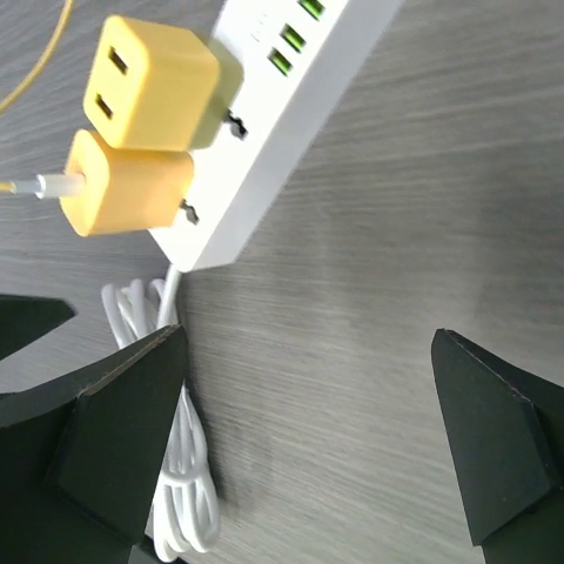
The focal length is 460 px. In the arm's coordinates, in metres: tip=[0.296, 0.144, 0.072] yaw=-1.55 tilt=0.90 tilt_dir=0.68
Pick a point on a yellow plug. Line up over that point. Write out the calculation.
Yellow plug: at (134, 190)
Where the gripper would land: (393, 301)
Error right in the image ≈ -0.088 m
Error up in the image ≈ 0.045 m
Image right, in the arm's axes = (cos(yaw), sin(yaw)) = (cos(-1.55), sin(-1.55)) = (0.021, -1.000)
Image up, in the arm's axes = (-sin(yaw), cos(yaw)) = (1.000, 0.021)
Move = error right × image right + error up × image up = -0.088 × (0.021, -1.000) + 0.045 × (1.000, 0.021) = (0.043, 0.089) m
Target = tip + move = (0.296, 0.144) + (0.043, 0.089) = (0.339, 0.233) m
Length of the move = √(0.043² + 0.089²) = 0.099 m
Lined up before moving (within 0.02 m)? 0.099 ≥ 0.02, so no
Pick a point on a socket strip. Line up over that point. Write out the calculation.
Socket strip: at (288, 94)
Where the gripper would land: (393, 301)
Error right in the image ≈ -0.029 m
Error up in the image ≈ 0.081 m
Image right, in the arm's axes = (cos(yaw), sin(yaw)) = (cos(-1.55), sin(-1.55)) = (0.021, -1.000)
Image up, in the arm's axes = (-sin(yaw), cos(yaw)) = (1.000, 0.021)
Move = error right × image right + error up × image up = -0.029 × (0.021, -1.000) + 0.081 × (1.000, 0.021) = (0.080, 0.031) m
Target = tip + move = (0.296, 0.144) + (0.080, 0.031) = (0.376, 0.175) m
Length of the move = √(0.080² + 0.031²) = 0.086 m
Lined up before moving (within 0.02 m)? 0.086 ≥ 0.02, so no
